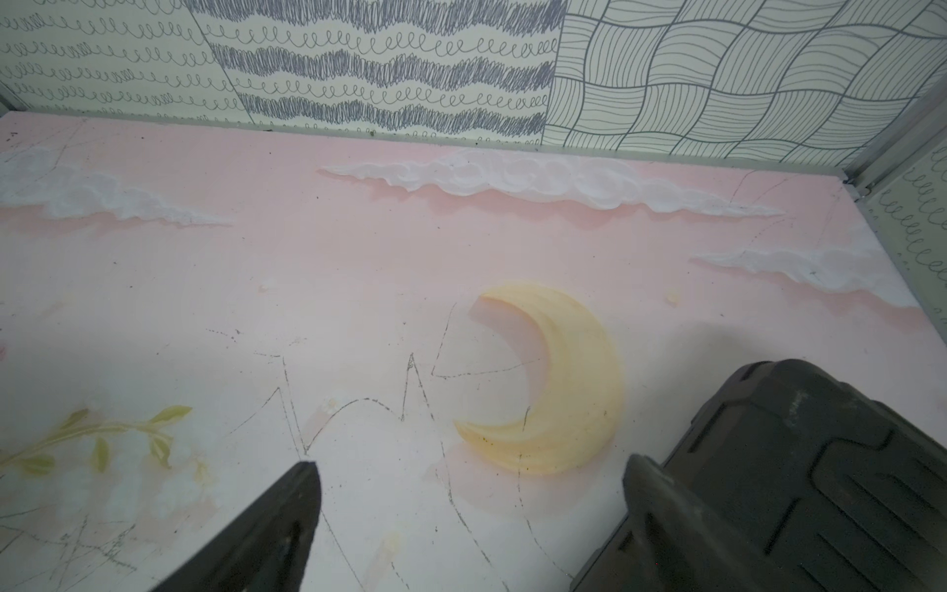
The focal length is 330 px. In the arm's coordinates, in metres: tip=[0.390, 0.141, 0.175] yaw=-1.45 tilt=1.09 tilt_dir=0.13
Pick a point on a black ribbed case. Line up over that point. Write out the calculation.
Black ribbed case: pixel (820, 487)
Where the gripper would land: (472, 517)
Offset right in the image ≈ 0.169 m
Offset up in the image ≈ 0.008 m
Image right, in the arm's axes = (cos(yaw), sin(yaw)) = (cos(-1.45), sin(-1.45)) = (0.121, -0.993)
Image up, in the arm's axes = (-sin(yaw), cos(yaw)) = (0.993, 0.121)
Move = offset right × image right + offset up × image up = 0.169 × (0.121, -0.993) + 0.008 × (0.993, 0.121) = (0.028, -0.167) m
New position = tip + move = (0.390, 0.141) + (0.028, -0.167) = (0.418, -0.026) m
Distance to move = √(0.028² + (-0.167)²) = 0.169 m
Lined up to begin with (within 0.02 m)? 0.169 ≥ 0.02, so no
